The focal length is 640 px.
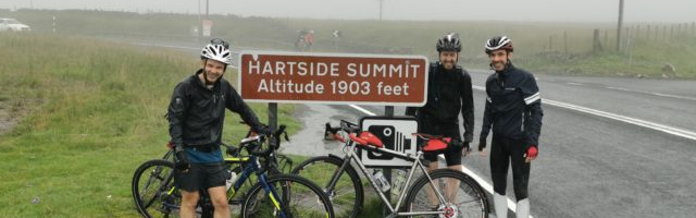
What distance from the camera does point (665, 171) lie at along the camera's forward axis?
888cm

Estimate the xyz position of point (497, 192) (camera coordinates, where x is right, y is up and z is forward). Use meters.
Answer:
(1.33, -0.74, 5.69)

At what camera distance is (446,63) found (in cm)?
574

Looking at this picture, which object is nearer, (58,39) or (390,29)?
(58,39)

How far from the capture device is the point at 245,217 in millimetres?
5238

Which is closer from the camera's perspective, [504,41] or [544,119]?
[504,41]

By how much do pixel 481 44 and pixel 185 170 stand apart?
48.2m

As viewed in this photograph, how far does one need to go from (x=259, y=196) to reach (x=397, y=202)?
1.20 meters

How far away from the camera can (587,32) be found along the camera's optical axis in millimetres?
53576

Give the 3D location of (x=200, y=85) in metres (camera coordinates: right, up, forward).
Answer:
(-1.11, 0.18, 4.78)

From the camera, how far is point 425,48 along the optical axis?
50819mm

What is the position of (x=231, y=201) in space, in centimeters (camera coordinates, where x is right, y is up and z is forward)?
(-100, -79, 547)

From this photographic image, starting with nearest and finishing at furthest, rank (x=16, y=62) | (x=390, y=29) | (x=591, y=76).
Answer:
1. (x=16, y=62)
2. (x=591, y=76)
3. (x=390, y=29)

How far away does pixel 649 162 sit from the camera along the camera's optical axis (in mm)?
9477

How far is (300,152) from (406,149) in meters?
4.25

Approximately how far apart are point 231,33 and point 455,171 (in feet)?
207

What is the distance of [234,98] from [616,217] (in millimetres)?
4208

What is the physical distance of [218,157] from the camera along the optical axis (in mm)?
4930

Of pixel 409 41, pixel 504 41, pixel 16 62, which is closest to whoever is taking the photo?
pixel 504 41

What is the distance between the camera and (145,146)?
376 inches

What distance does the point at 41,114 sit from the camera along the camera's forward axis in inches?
443

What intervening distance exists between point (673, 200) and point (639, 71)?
81.9 ft

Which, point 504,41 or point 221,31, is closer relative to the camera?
point 504,41
